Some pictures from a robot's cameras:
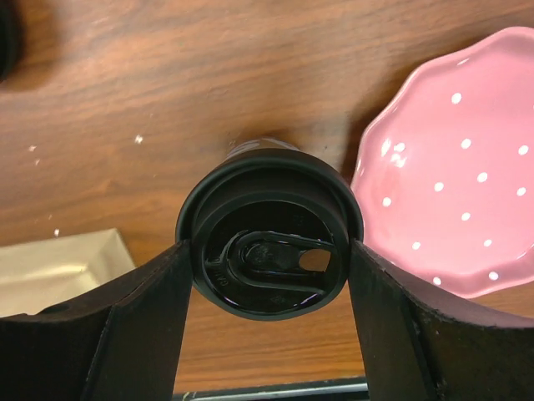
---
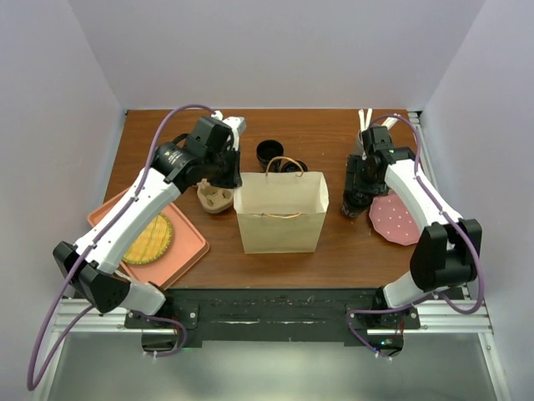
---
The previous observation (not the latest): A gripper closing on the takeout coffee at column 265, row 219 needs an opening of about 7.6 centimeters.
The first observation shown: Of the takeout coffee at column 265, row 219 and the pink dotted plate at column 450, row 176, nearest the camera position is the takeout coffee.
